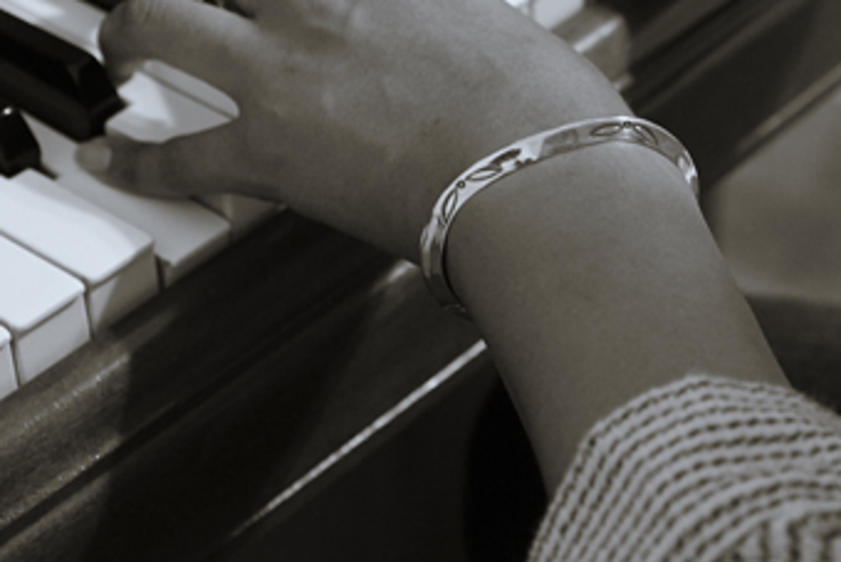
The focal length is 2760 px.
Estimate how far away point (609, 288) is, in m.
0.642
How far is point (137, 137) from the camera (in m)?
0.747
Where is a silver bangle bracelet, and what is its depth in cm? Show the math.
Location: (523, 162)
Endpoints: (419, 241), (649, 122)
Apparent size = √((649 − 419)² + (241 − 122)²) = 259 px
Actual size ≈ 6.3 cm
Distance from the camera = focal length × actual size / apparent size = 2760 × 6.3 / 259 = 67.1 cm
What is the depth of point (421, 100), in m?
0.687
